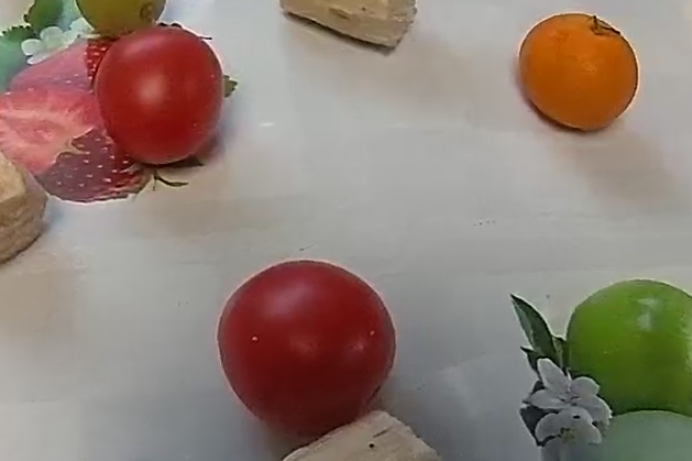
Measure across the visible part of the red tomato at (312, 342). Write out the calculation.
Physical size ≈ 3.1 cm
Opposite edges: (228, 385), (385, 307)
Size in the image = sqrt((385 - 228)^2 + (385 - 307)^2) = 175 px
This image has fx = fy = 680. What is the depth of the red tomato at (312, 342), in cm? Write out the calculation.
Distance = focal length * physical size / size in the image = 680 * 3.1 / 175 = 12.0 cm
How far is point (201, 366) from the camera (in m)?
0.14
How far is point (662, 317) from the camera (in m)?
0.16
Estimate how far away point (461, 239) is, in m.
0.16
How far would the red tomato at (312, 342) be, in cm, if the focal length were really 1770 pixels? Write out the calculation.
Distance = focal length * physical size / size in the image = 1770 * 3.1 / 175 = 31.4 cm
